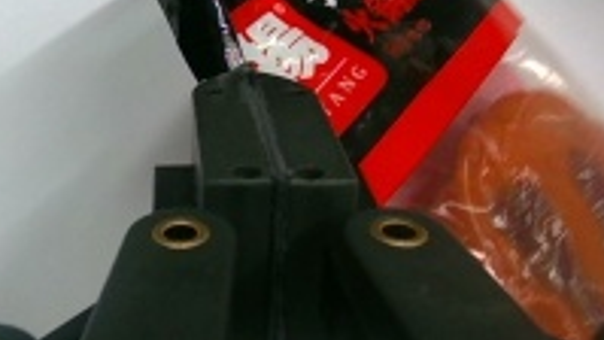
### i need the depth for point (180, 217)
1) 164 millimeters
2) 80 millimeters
2

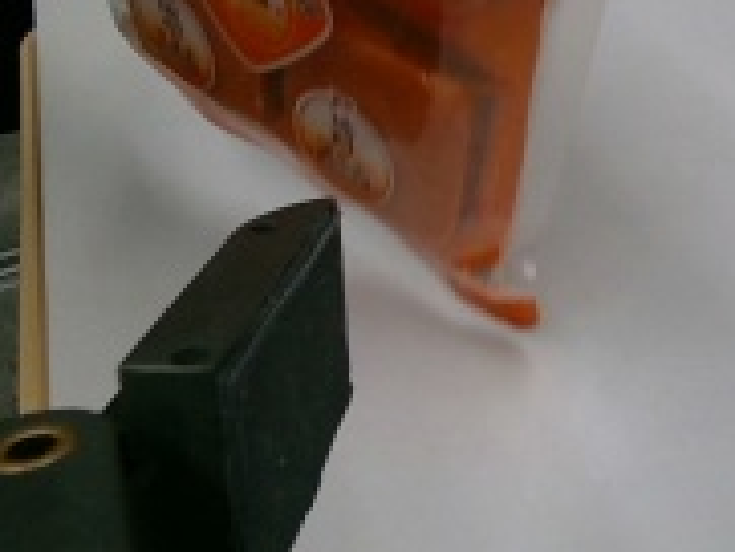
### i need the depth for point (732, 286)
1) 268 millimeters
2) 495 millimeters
1

